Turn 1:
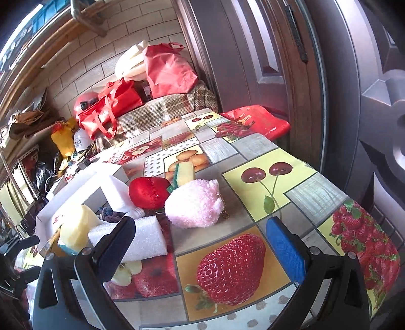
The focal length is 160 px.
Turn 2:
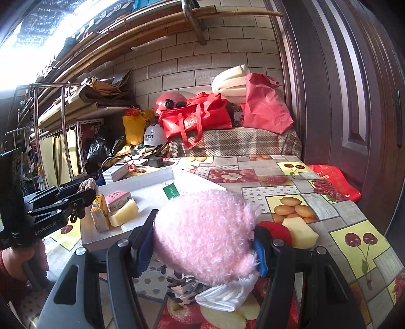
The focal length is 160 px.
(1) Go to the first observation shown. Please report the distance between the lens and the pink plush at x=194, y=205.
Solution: It's roughly 170mm from the lens.
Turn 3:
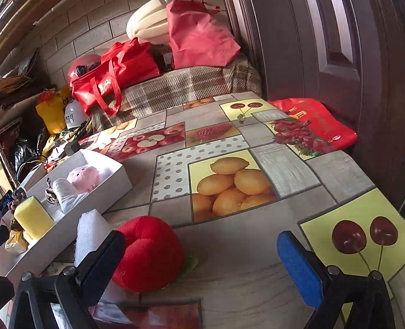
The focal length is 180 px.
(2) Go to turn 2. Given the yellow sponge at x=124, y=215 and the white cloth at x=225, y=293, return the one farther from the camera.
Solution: Probably the yellow sponge.
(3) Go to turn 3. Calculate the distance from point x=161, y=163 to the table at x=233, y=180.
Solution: It's about 135mm.
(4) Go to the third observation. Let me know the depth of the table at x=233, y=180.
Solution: The table at x=233, y=180 sits about 227mm away.
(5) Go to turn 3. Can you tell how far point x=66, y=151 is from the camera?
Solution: That's 512mm.
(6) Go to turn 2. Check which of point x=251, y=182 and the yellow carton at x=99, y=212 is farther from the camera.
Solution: Point x=251, y=182 is more distant.
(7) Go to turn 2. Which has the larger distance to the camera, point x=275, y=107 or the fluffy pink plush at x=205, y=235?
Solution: Point x=275, y=107 is farther.
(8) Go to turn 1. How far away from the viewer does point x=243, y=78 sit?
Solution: 718mm, roughly.
